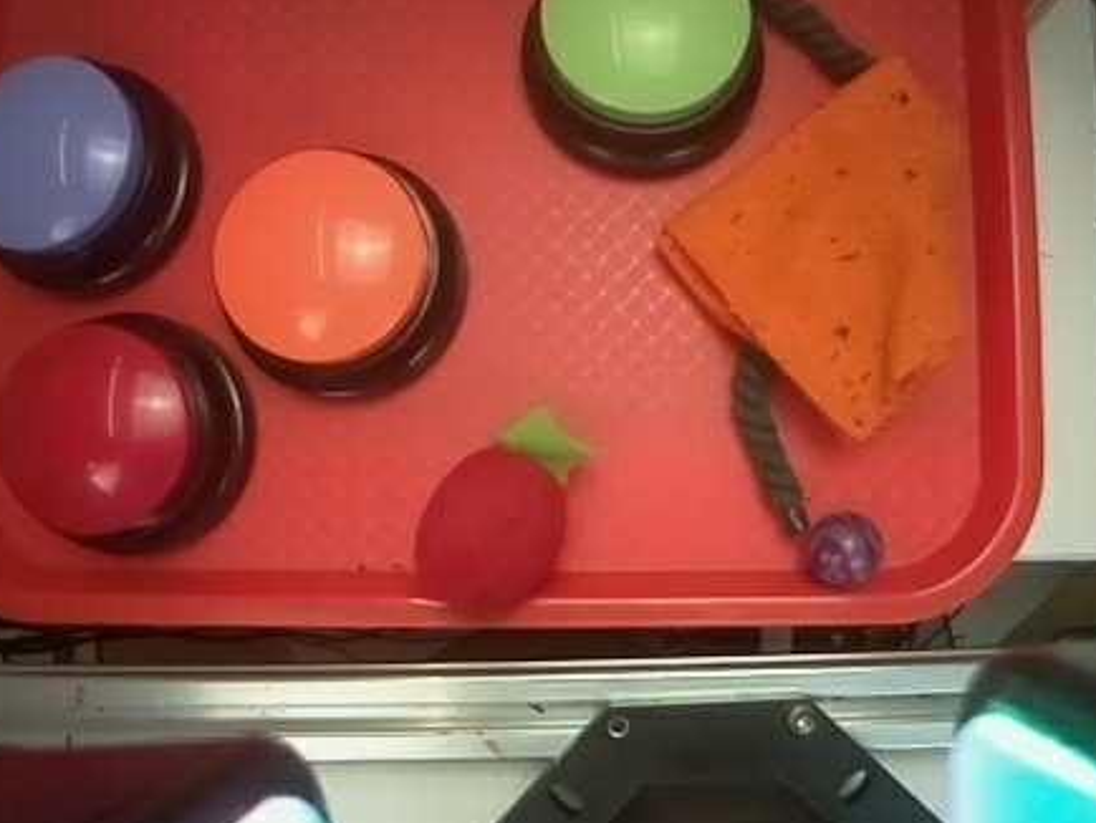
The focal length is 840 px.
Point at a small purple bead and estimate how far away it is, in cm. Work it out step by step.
Position in the image: (844, 546)
Opposite edges: (804, 551), (882, 551)
Apparent span = 882 - 804 = 78 px
Real span: about 2.6 cm
Depth = focal length * real span / apparent span = 840 * 2.6 / 78 = 28.0 cm
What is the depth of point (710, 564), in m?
0.294
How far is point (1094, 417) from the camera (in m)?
0.306
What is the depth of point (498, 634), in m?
0.290
